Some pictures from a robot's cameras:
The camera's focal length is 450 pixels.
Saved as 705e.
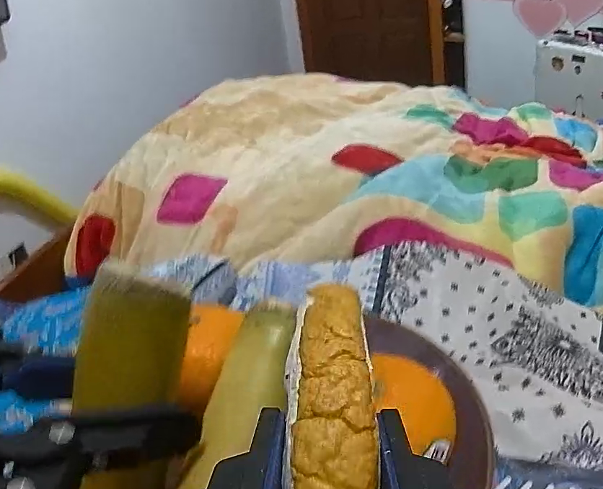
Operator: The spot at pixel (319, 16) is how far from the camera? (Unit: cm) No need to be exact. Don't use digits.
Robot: Two hundred forty-five centimetres.
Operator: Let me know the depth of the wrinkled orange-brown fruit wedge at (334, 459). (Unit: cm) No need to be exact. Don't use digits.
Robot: Nine centimetres.
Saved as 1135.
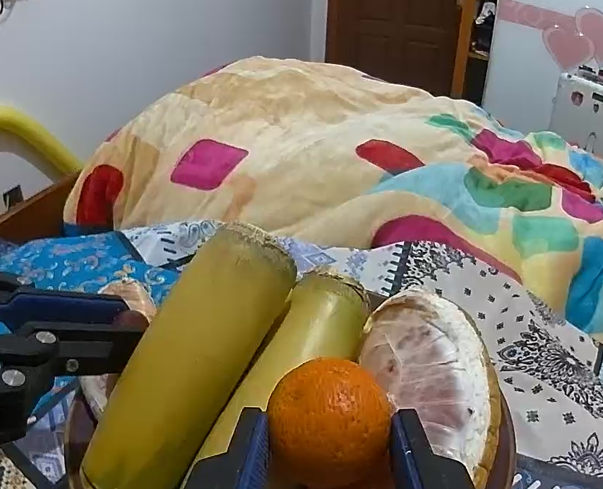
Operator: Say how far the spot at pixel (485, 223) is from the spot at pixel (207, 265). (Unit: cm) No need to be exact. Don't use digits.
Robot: Thirty-eight centimetres.
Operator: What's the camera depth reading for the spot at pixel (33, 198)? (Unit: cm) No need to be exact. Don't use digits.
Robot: Sixty-four centimetres.
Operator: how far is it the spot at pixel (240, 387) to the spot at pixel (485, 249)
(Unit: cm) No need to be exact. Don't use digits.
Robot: Thirty-one centimetres.
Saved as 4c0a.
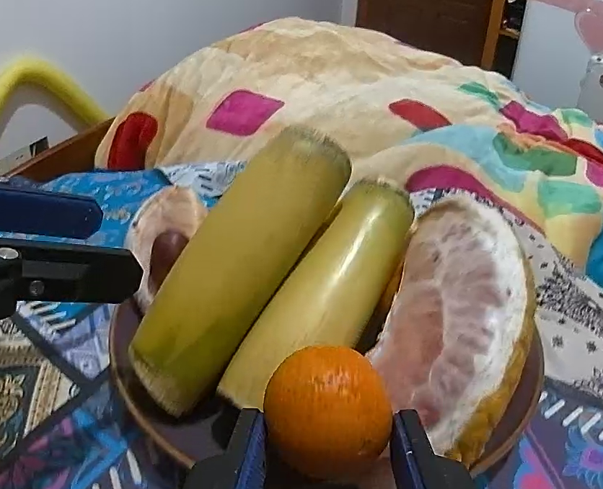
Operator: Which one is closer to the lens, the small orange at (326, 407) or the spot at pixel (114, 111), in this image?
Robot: The small orange at (326, 407).
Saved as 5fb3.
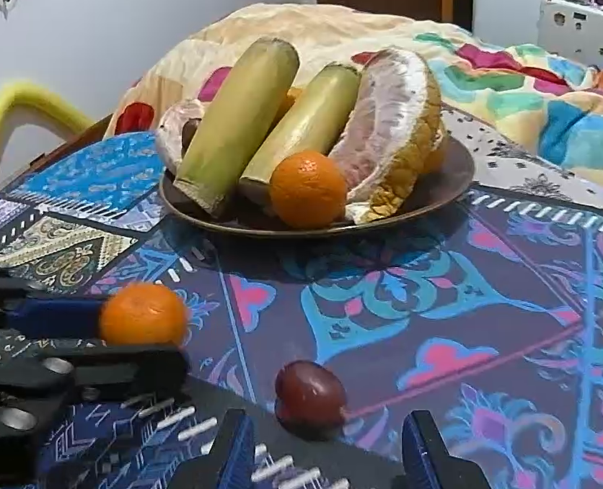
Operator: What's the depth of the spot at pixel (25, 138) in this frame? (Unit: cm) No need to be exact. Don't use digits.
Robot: One hundred nineteen centimetres.
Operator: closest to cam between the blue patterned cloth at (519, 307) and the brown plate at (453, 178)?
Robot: The blue patterned cloth.
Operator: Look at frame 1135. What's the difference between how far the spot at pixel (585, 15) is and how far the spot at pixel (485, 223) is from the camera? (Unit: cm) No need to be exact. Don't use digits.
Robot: Ninety-three centimetres.
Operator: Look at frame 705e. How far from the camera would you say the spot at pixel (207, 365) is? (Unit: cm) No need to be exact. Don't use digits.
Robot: Eighteen centimetres.
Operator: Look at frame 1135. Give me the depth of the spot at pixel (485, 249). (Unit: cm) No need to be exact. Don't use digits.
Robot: Thirty-nine centimetres.
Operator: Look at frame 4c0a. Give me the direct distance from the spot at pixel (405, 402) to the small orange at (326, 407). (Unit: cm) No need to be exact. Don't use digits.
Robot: Four centimetres.
